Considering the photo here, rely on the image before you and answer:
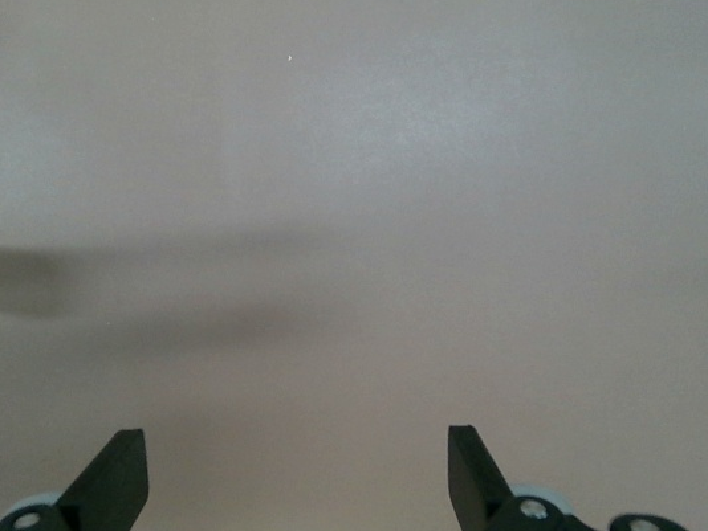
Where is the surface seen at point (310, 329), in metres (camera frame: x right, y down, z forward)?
(-0.052, 0.075, 0.610)

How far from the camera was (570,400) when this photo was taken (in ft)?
2.110

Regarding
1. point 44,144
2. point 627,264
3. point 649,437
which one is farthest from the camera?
point 649,437

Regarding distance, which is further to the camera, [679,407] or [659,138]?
[679,407]

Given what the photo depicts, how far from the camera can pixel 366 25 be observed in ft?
1.808

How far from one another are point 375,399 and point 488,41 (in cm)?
43.2

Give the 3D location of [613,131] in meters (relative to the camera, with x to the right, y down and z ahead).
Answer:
(0.293, -0.152, 0.586)

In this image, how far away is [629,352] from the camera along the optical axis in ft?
2.085

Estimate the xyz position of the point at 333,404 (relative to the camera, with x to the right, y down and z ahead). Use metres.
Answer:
(-0.026, 0.169, 0.628)

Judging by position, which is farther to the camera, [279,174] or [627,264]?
[627,264]

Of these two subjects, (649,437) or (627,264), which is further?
(649,437)

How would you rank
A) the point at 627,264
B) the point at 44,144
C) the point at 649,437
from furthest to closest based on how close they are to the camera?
the point at 649,437
the point at 627,264
the point at 44,144

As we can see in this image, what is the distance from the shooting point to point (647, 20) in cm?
56.6

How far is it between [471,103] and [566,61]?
0.377ft

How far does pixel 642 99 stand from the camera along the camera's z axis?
0.581 metres

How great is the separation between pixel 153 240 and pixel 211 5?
26.8 centimetres

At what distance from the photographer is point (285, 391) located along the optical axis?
62.2 centimetres

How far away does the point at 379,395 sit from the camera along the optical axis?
0.629 meters

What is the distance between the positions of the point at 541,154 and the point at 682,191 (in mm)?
172

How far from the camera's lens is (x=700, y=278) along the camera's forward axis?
0.623 m

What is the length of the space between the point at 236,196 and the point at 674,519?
0.686 metres

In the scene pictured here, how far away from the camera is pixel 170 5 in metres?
0.536

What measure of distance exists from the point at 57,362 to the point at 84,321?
0.205 feet
